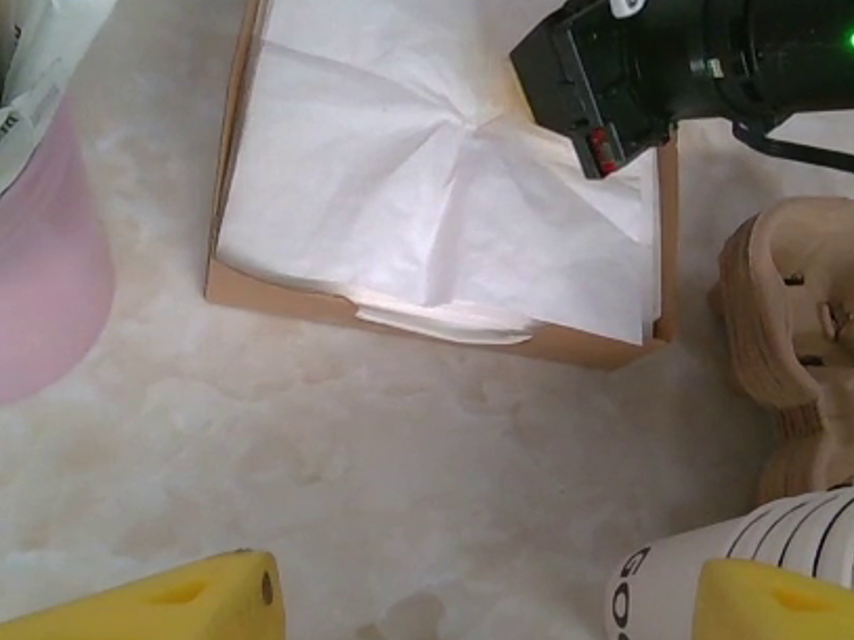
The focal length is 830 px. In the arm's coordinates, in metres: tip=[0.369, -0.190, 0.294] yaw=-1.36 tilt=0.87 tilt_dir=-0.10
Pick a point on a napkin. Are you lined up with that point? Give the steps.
Napkin: at (393, 141)
Going straight down, the gripper lands at: (250, 601)
Offset right in the image ≈ 0.037 m
Offset up in the image ≈ 0.196 m
Image right, in the arm's axes = (cos(yaw), sin(yaw)) = (cos(-1.36), sin(-1.36)) = (0.209, -0.978)
Image up, in the arm's axes = (-sin(yaw), cos(yaw)) = (0.978, 0.209)
Move = offset right * image right + offset up * image up = 0.037 * (0.209, -0.978) + 0.196 * (0.978, 0.209) = (0.199, 0.005) m
Target = tip + move = (0.369, -0.190) + (0.199, 0.005) = (0.568, -0.185) m
Distance to move = sqrt(0.199^2 + 0.005^2) = 0.199 m
Lined up (within 0.02 m)? 0.199 >= 0.02, so no
